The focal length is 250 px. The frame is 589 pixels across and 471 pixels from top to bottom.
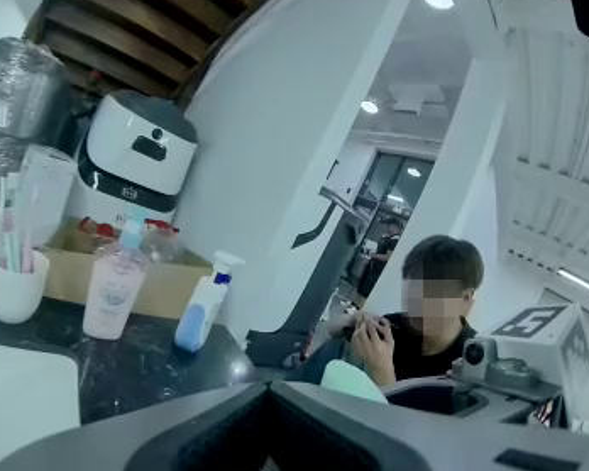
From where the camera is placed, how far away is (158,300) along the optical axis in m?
0.696

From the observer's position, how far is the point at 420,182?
5.501 m

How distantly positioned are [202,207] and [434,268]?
1033mm

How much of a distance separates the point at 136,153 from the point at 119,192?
0.196m

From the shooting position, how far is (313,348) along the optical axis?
153.9cm

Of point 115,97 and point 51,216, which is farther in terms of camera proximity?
point 115,97

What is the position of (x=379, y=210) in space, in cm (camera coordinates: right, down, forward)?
(201.2, -58.8, 597.4)

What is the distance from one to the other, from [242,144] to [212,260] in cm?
55.2

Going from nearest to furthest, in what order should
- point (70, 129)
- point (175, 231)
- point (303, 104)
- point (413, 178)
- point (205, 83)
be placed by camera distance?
point (303, 104), point (175, 231), point (70, 129), point (205, 83), point (413, 178)

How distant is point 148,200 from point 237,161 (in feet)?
1.573

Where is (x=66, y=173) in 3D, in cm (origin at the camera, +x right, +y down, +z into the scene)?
(-76.9, -23.0, 67.1)

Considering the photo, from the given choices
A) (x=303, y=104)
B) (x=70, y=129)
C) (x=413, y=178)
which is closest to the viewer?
(x=303, y=104)

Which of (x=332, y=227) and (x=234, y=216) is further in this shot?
(x=332, y=227)

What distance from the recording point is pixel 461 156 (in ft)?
4.341

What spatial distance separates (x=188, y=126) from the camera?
47.47 inches

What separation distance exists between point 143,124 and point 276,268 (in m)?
0.886

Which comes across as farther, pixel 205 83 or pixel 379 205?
pixel 379 205

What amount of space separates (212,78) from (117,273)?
2.181 metres

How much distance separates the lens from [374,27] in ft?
2.665

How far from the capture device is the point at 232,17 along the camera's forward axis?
56.58 inches

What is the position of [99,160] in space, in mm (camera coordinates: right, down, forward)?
(-856, -355, 930)

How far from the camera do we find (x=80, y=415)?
0.163m

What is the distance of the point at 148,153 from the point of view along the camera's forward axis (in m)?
1.050
